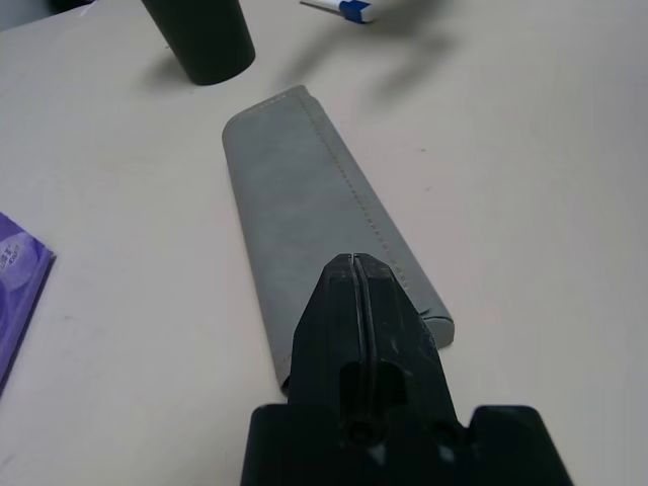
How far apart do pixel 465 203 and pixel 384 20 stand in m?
0.207

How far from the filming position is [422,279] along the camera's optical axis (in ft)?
0.436

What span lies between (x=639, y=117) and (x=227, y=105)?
9.52 inches

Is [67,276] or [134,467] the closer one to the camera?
[134,467]

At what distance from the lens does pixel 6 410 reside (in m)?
0.166

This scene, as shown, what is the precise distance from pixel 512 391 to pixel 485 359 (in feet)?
0.040

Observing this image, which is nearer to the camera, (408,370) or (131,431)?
(408,370)

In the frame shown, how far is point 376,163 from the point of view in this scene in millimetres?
203

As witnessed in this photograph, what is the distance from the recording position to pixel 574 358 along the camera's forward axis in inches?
4.75

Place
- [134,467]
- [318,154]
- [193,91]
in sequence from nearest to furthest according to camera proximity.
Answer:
[134,467] < [318,154] < [193,91]

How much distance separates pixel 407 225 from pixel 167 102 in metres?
0.241

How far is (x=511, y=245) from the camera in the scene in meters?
0.152

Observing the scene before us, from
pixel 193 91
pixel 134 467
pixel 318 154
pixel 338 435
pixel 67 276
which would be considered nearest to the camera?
pixel 338 435

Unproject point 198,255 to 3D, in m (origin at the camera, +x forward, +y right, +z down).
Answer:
(0.195, -0.062, 0.008)

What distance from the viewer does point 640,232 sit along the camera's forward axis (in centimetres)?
14.1

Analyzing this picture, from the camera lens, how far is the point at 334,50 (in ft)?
0.977

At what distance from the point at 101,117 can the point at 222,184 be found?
182mm

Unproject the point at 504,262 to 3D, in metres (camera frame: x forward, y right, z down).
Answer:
(0.148, 0.067, 0.009)

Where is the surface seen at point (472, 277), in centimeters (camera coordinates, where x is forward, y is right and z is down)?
(14.8, 5.5, 1.4)

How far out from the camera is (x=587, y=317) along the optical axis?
0.127 meters

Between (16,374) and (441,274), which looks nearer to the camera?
(441,274)

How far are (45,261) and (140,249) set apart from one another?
0.182ft

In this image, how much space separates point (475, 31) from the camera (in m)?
0.261
